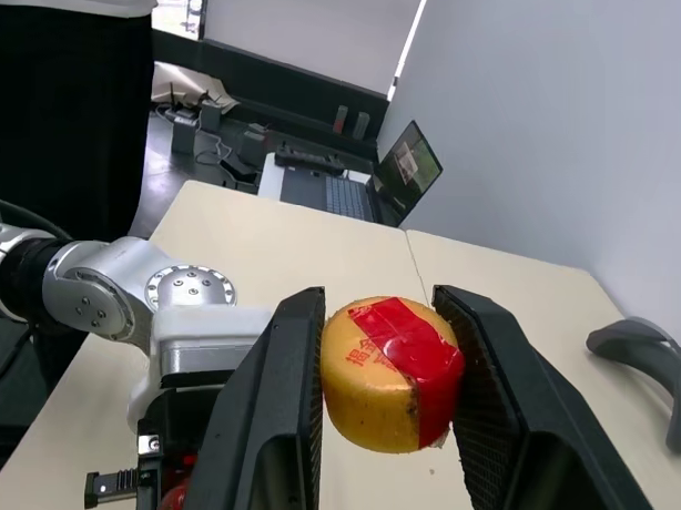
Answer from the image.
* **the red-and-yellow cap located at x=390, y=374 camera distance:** 7.3 cm.
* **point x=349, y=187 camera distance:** 110.5 cm.
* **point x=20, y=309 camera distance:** 27.9 cm.
